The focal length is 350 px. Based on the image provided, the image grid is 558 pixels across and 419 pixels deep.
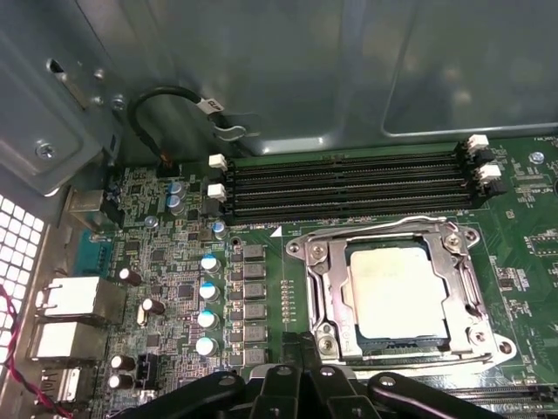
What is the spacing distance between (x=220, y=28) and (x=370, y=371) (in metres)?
0.163

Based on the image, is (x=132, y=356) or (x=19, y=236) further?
(x=132, y=356)

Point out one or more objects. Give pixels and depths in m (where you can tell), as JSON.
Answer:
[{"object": "thin wire lever", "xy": [374, 226]}, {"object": "cpu cover", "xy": [324, 291], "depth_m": 0.170}, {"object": "green board", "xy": [261, 297], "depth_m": 0.173}]

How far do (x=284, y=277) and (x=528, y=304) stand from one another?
0.393 ft

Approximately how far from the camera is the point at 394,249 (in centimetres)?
17.4

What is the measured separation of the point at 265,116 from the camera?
0.630 feet

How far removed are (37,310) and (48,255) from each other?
25 mm

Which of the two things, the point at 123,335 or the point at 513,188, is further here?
the point at 513,188

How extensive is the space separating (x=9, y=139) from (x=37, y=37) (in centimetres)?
3.9

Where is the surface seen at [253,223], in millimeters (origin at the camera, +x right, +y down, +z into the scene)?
(-15, 6, 195)

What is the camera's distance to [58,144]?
145 millimetres

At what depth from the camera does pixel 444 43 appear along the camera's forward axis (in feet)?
0.497

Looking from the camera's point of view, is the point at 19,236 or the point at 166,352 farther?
the point at 166,352

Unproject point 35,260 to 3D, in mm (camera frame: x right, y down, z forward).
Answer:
(-110, 21, 153)

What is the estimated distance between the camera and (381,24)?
143 millimetres

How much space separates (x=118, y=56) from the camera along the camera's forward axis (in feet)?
0.491

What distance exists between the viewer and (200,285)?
0.181 m

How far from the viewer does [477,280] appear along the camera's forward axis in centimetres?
17.2
